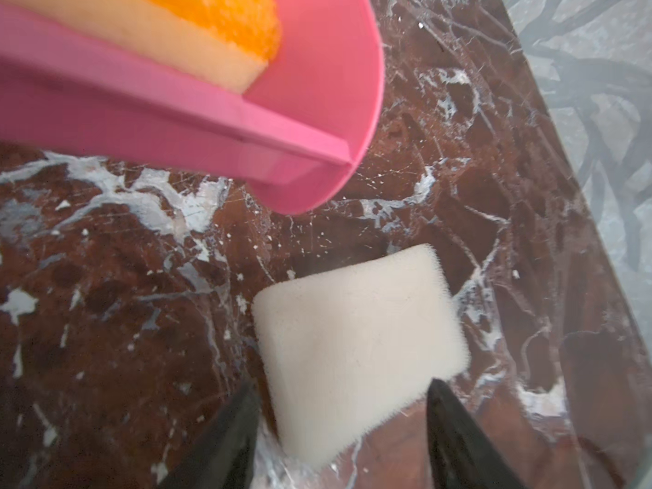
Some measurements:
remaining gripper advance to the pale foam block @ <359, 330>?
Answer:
Something like 5.1 cm.
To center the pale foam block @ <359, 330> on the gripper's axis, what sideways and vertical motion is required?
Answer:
It's 0.9 cm to the right and 2.5 cm down in the gripper's frame.
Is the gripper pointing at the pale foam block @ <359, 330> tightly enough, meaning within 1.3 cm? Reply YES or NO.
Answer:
NO
